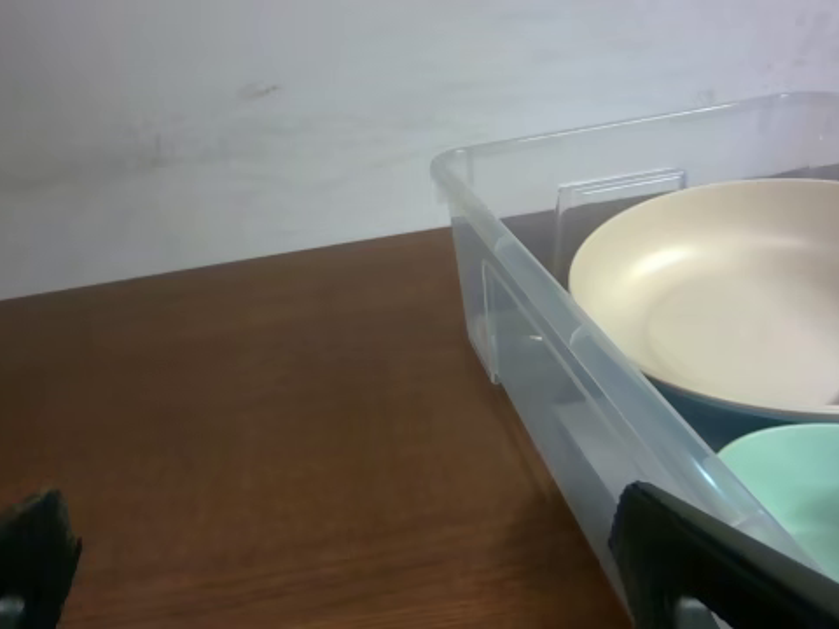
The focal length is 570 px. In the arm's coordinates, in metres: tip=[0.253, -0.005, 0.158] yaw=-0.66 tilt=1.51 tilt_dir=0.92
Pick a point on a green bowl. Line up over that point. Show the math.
Green bowl: pixel (838, 507)
Where the gripper would land: below the image
Offset right in the image ~ 0.187 m
Offset up in the image ~ 0.097 m
Image right, in the arm's axes = (cos(yaw), sin(yaw)) = (cos(-0.66), sin(-0.66)) = (0.790, -0.613)
Image up, in the arm's axes = (-sin(yaw), cos(yaw)) = (0.613, 0.790)
Move = offset right * image right + offset up * image up = 0.187 * (0.790, -0.613) + 0.097 * (0.613, 0.790) = (0.207, -0.038) m
New position = tip + move = (0.253, -0.005) + (0.207, -0.038) = (0.460, -0.043) m
Distance to move = sqrt(0.207**2 + (-0.038)**2) = 0.210 m
Lined up before the move (within 0.02 m)? 0.210 >= 0.02, so no
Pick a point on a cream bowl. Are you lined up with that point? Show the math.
Cream bowl: pixel (750, 299)
Where the gripper would land: below the image
Offset right in the image ~ 0.252 m
Offset up in the image ~ 0.265 m
Image right, in the arm's axes = (cos(yaw), sin(yaw)) = (cos(-0.66), sin(-0.66)) = (0.790, -0.613)
Image up, in the arm's axes = (-sin(yaw), cos(yaw)) = (0.613, 0.790)
Move = offset right * image right + offset up * image up = 0.252 * (0.790, -0.613) + 0.265 * (0.613, 0.790) = (0.362, 0.055) m
New position = tip + move = (0.253, -0.005) + (0.362, 0.055) = (0.615, 0.050) m
Distance to move = sqrt(0.362**2 + 0.055**2) = 0.366 m
Lined up (within 0.02 m)? 0.366 >= 0.02, so no
